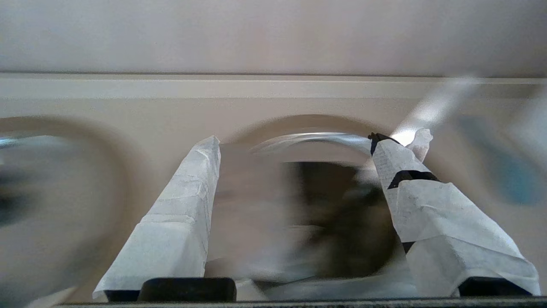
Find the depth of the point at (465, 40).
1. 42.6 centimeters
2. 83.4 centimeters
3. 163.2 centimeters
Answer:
1. 42.6 centimeters
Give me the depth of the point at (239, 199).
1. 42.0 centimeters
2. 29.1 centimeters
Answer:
2. 29.1 centimeters
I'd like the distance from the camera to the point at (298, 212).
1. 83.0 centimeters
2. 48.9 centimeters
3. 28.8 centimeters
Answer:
3. 28.8 centimeters
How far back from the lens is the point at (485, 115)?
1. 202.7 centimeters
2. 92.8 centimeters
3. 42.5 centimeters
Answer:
3. 42.5 centimeters
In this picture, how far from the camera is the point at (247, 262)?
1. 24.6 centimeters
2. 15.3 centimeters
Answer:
1. 24.6 centimeters
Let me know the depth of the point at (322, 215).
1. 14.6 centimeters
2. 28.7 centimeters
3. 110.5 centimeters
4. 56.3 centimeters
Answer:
2. 28.7 centimeters
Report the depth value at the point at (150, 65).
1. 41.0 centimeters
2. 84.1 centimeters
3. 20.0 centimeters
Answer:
1. 41.0 centimeters
